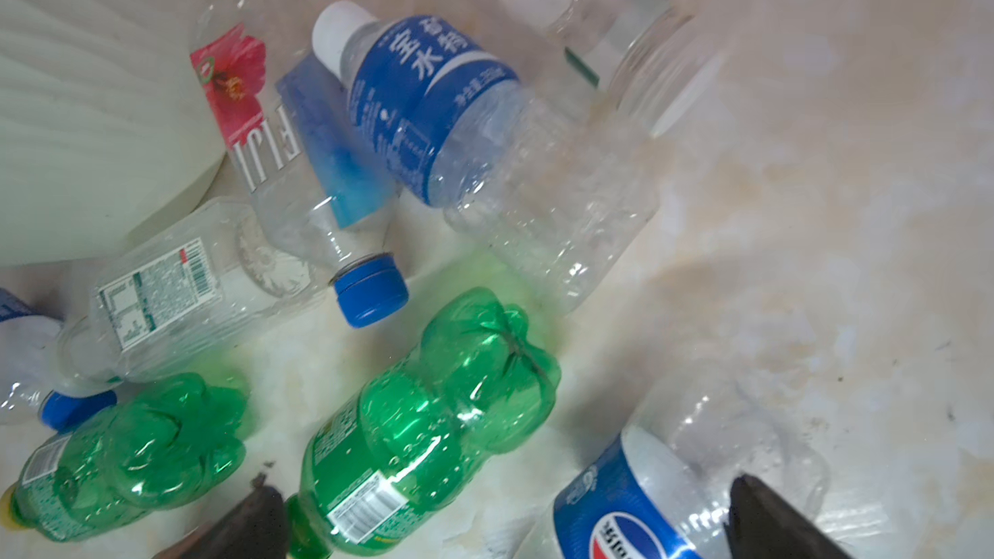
Q: Stitching this image onto the left end of a panorama, would the white cap at x=342, y=19 sit nearer the stitch line than the far edge?
A: no
Q: Which image half, left or right, should the arm drop a lid in so it is on the other side from the white cap at x=342, y=19?
A: right
